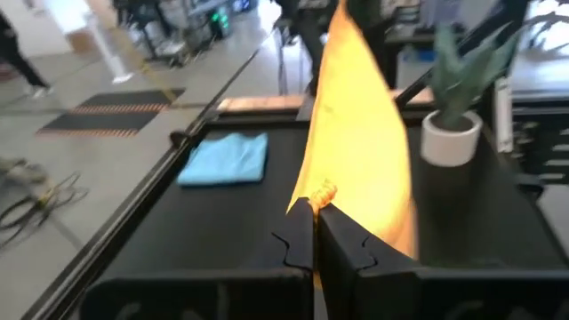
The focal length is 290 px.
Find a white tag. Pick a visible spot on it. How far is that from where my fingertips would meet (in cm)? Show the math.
Where the fingertips would meet: at (313, 212), depth ≈ 11.0 cm
White tag: at (502, 89), depth ≈ 57.3 cm
Forward = object depth − fingertip depth = 57.3 − 11.0 = 46.3 cm
Right of the fingertips ≈ 42.5 cm
Down from the fingertips ≈ -16.7 cm
Distance = √(forward² + right² + down²) = √(46.3² + 42.5² + (-16.7)²) = 65.0 cm
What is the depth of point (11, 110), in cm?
394.2
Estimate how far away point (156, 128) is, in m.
2.83
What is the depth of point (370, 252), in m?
0.07
